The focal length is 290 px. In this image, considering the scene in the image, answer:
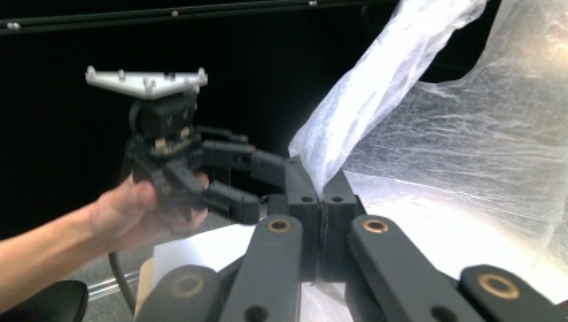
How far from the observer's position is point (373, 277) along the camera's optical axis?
6.0cm

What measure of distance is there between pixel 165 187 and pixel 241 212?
0.227 feet

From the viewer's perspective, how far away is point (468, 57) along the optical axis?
3.986 ft

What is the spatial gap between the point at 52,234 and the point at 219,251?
242 mm

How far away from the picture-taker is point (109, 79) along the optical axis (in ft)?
0.804

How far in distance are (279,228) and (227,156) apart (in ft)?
0.691

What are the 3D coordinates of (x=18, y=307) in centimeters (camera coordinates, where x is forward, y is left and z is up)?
(37.6, 34.4, -19.1)

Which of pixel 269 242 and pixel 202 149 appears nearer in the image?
pixel 269 242

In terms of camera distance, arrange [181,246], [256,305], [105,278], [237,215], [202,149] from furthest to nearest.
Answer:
[105,278], [181,246], [202,149], [237,215], [256,305]

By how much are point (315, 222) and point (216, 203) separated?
0.144m

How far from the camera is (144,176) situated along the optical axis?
0.243m

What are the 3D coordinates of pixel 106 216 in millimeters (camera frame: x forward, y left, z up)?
(267, 163, -52)

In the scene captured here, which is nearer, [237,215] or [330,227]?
[330,227]

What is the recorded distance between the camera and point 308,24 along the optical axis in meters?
1.273

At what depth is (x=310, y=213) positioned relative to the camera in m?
0.084

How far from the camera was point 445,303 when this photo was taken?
0.049m

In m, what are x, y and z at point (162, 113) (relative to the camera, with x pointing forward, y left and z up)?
(0.234, 0.097, 0.038)

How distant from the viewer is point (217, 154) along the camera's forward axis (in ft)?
0.897

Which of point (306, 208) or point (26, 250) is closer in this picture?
point (306, 208)

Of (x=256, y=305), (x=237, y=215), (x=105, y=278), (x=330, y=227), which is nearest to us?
(x=256, y=305)

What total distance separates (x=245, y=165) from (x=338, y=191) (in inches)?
7.83

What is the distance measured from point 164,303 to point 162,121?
8.30 inches

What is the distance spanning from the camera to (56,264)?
0.296 metres
